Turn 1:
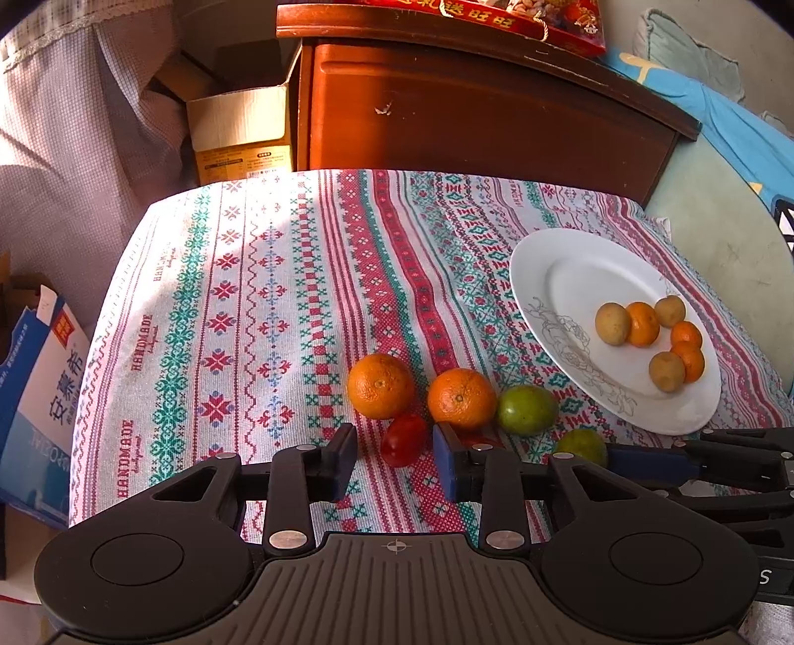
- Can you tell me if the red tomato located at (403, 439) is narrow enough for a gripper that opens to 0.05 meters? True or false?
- True.
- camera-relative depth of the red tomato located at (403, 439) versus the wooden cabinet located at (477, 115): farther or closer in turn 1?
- Closer.
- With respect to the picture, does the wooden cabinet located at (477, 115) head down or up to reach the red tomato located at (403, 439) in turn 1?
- Down.
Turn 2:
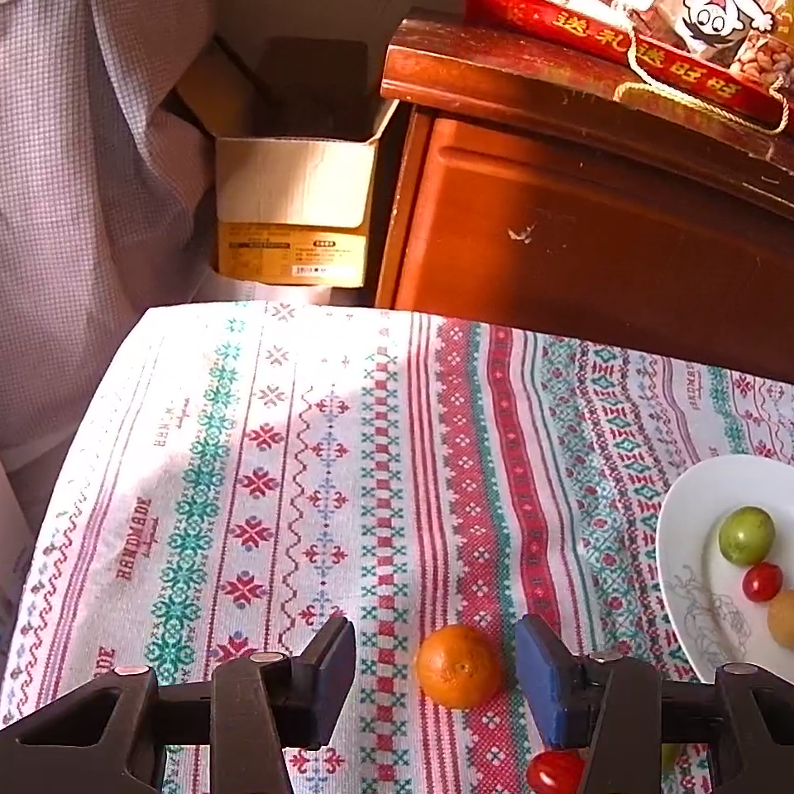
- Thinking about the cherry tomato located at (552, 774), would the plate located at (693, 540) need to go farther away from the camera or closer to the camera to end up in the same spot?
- Closer.
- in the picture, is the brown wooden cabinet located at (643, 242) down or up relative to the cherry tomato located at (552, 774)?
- Up.
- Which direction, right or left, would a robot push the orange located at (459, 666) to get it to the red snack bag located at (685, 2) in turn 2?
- Right.
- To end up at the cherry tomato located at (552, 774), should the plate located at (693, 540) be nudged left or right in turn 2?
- Left.
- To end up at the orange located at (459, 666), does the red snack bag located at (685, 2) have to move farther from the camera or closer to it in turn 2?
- Closer.
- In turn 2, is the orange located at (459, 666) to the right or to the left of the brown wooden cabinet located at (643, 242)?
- Left.
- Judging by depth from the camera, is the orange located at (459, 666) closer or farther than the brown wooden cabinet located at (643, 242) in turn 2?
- Closer.
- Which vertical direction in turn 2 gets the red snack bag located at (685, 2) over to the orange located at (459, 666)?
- Down.
